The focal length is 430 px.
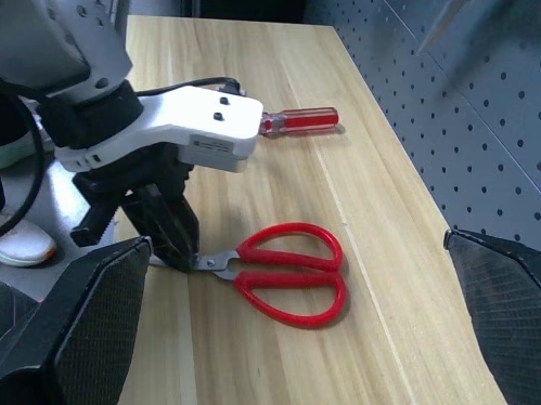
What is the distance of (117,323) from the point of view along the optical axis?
80 mm

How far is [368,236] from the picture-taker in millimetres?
366

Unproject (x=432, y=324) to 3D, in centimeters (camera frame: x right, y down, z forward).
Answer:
(11.9, 9.0, 31.5)

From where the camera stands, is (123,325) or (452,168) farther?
(452,168)

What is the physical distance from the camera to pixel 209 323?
0.29 metres

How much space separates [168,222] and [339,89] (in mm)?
327

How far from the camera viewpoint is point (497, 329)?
8.4 centimetres

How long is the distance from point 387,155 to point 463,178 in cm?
9.5

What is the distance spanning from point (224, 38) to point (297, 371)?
444mm

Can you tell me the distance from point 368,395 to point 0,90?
269 mm

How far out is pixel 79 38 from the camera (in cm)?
20.2

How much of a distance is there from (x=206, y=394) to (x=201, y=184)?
18.3cm

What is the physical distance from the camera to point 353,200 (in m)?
0.39

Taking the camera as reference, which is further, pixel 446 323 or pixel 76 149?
pixel 446 323

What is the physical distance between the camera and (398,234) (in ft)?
1.22

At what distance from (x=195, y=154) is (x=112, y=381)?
173 mm

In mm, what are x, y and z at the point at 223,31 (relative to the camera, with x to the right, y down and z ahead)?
(-63, -229, 578)

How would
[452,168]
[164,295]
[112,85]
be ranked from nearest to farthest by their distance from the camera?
[112,85] → [164,295] → [452,168]

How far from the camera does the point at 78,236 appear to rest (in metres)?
0.23

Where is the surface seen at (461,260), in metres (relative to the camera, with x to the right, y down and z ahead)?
(0.044, 0.014, 0.100)

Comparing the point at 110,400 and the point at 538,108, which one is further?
the point at 538,108

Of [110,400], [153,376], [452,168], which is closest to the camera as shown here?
[110,400]

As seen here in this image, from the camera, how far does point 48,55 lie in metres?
0.20
